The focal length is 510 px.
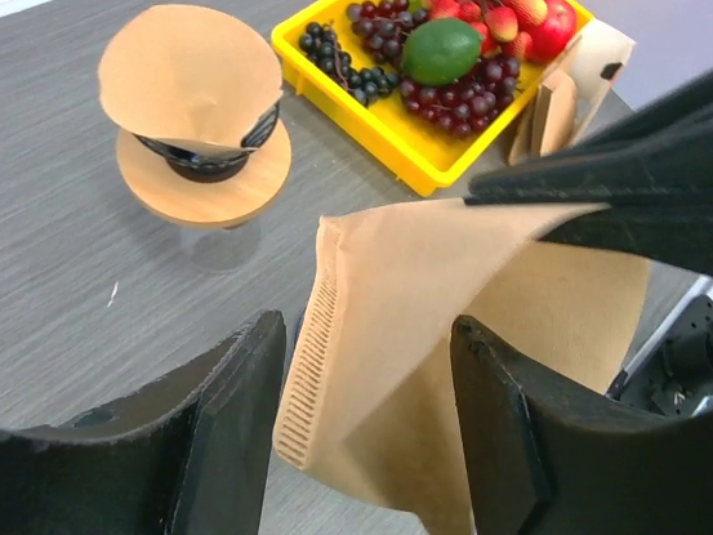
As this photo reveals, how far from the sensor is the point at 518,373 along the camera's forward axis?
0.315 feet

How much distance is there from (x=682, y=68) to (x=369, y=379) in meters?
0.730

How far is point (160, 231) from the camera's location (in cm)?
48.7

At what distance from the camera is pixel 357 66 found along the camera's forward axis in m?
0.604

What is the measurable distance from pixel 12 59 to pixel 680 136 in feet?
2.050

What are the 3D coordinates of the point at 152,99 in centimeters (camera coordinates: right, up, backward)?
(-12.9, 10.6, -32.2)

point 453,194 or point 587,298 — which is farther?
point 453,194

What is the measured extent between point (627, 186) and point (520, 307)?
0.174 feet

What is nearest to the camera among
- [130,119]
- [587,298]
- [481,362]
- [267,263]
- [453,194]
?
[481,362]

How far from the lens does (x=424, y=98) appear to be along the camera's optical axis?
56.0 centimetres

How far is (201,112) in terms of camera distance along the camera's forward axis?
36.0 centimetres

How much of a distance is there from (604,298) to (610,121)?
646 mm

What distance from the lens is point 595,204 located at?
0.333 feet

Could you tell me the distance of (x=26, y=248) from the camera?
17.99 inches

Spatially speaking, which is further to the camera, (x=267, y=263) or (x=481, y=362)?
(x=267, y=263)

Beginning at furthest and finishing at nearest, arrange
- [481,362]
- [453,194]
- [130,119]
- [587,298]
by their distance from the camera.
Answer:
[453,194] → [130,119] → [587,298] → [481,362]

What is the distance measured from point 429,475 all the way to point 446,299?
56mm

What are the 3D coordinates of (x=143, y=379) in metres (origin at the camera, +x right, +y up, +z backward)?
(-0.180, -0.095, -0.436)

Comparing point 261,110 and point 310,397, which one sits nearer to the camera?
point 310,397

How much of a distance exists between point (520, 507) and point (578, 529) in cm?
1.8

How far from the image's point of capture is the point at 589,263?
0.131m

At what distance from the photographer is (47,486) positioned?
4.7 centimetres

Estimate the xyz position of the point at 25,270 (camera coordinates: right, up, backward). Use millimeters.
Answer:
(-289, -2, -450)
